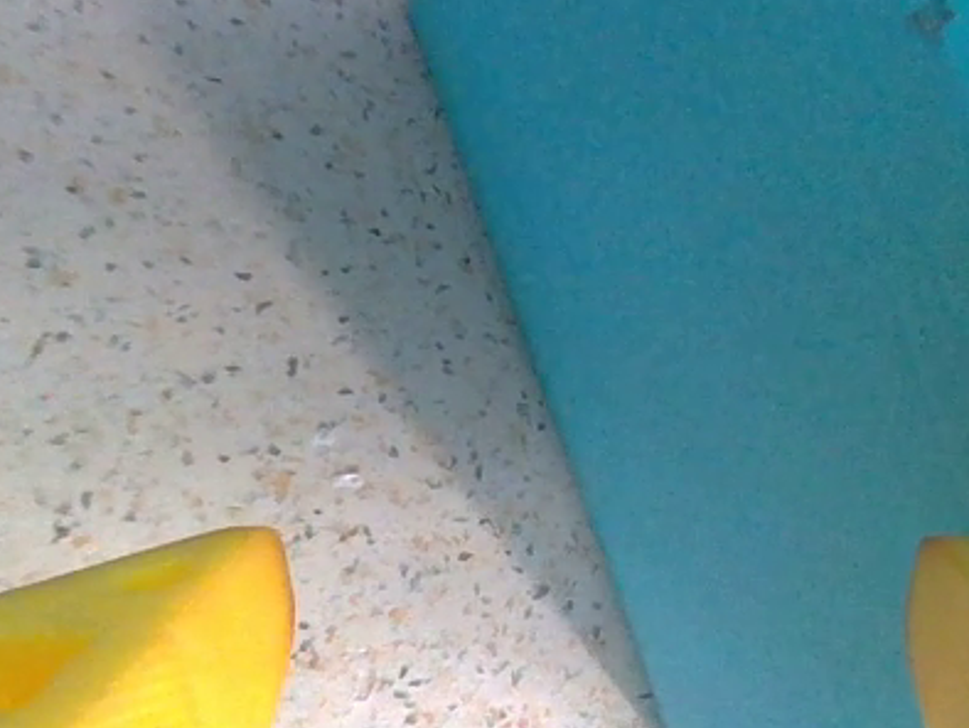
Input: What is the fingertip distance to the paper box at (785, 261)? No need to be exact. Spell it out.
Output: Five centimetres
